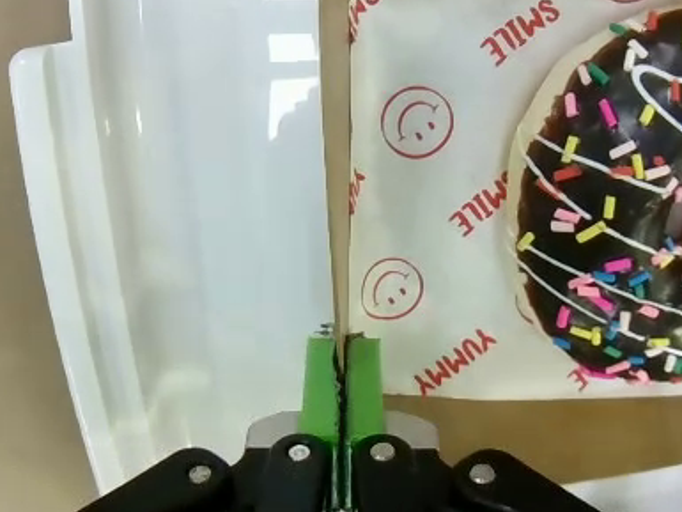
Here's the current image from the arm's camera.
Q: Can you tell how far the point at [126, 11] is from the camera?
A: 0.146 m
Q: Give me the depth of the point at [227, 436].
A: 0.197 m
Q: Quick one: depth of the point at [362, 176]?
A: 0.157 m
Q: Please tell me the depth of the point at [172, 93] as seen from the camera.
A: 0.157 m
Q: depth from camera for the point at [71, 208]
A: 0.152 m
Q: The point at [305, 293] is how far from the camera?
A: 0.179 m
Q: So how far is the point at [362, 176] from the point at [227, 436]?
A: 0.096 m
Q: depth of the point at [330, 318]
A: 0.181 m
